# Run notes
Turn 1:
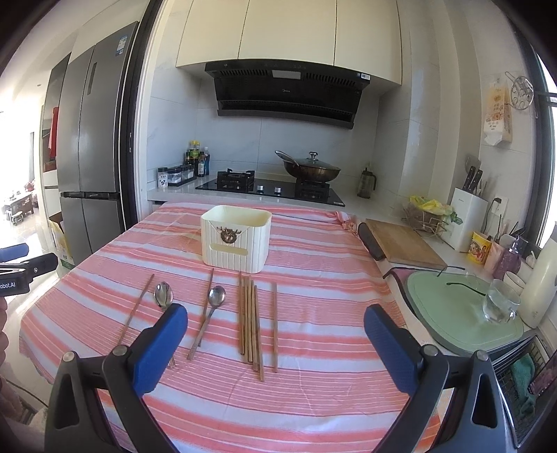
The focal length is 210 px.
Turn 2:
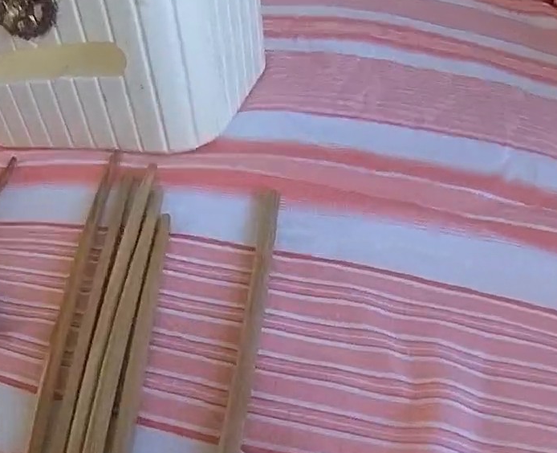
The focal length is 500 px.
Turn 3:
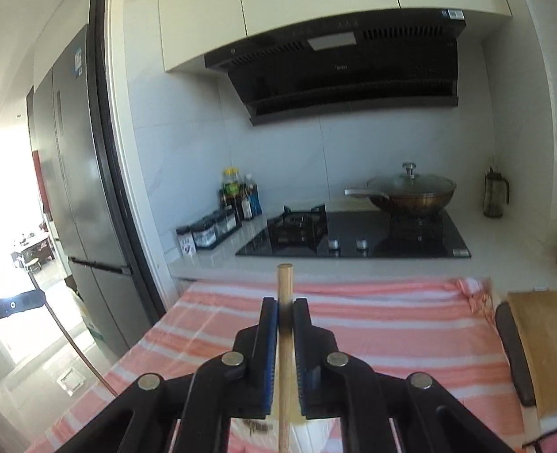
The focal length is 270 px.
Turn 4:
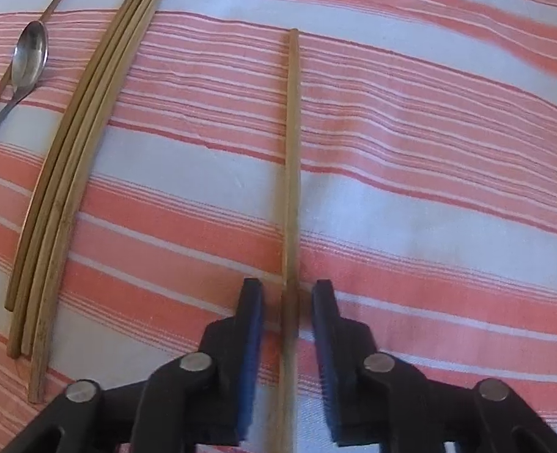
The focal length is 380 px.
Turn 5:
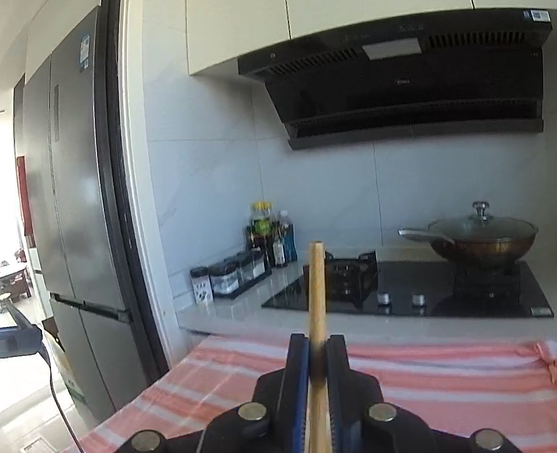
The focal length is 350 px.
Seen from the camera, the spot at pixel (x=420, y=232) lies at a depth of 65.8 cm.
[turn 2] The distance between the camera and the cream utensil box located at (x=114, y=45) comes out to 21.0 cm.
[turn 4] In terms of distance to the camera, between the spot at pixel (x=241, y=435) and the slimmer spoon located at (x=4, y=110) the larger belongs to the slimmer spoon located at (x=4, y=110).
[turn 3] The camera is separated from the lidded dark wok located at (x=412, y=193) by 71.5 cm.
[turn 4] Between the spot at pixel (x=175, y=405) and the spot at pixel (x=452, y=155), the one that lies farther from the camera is the spot at pixel (x=452, y=155).
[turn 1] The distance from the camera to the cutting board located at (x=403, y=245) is 58.1 cm.
